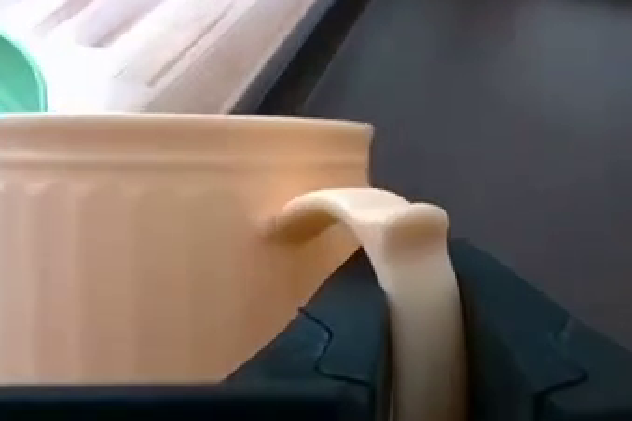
**Question:** If this picture were projected onto a translucent screen, which side would the cup at 164,224 be on for someone watching from behind it: right or left?
Options: left | right
**Answer:** right

**Question:** To centre the cup at 164,224, which direction would be counterproductive to pan, right or left?
Options: left | right
**Answer:** right

